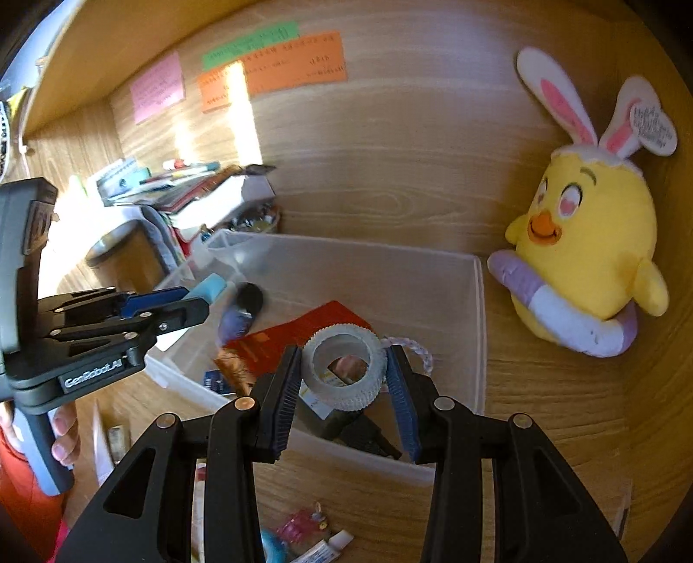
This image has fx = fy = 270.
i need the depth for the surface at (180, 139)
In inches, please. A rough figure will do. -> 13 inches
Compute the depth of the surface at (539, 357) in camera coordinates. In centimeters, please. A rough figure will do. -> 19 centimeters
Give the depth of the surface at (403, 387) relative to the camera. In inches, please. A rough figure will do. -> 3 inches
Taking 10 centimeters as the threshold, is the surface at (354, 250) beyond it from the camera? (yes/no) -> yes
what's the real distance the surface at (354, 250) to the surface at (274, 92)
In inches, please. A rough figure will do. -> 9 inches
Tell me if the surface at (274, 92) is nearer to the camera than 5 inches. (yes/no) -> no
